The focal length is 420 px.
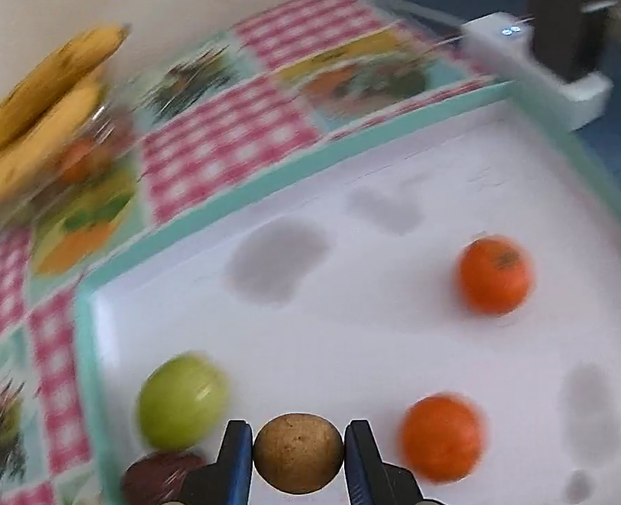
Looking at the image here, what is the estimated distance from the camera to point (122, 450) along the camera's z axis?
183 millimetres

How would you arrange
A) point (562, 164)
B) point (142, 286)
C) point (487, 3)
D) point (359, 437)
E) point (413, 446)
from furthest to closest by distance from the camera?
point (487, 3), point (142, 286), point (562, 164), point (413, 446), point (359, 437)

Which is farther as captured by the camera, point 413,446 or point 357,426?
point 413,446

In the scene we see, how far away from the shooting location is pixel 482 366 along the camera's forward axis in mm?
177

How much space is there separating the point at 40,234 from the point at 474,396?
340mm

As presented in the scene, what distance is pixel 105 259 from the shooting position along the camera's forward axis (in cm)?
26.3

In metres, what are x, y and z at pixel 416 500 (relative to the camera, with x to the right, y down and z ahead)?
(0.023, 0.051, 0.076)

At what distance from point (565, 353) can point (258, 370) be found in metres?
0.151

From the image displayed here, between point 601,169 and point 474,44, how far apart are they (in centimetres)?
15.5

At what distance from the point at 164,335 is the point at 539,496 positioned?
0.208 meters

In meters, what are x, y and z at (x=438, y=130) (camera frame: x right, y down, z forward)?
(0.076, -0.075, 0.238)

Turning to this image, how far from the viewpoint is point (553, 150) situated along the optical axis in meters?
0.215

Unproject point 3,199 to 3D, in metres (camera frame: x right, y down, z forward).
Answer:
(-0.242, -0.054, 0.272)

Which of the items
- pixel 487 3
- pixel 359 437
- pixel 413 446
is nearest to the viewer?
pixel 359 437

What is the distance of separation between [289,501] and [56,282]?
0.735ft

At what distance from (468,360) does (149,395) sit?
146 millimetres

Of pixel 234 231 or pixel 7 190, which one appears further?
pixel 7 190

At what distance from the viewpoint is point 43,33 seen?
32.8 cm

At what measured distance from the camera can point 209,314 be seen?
0.222 meters

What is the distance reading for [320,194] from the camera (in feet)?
0.804

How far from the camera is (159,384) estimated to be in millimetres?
172

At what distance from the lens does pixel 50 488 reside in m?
0.192

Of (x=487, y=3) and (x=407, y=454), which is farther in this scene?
(x=487, y=3)
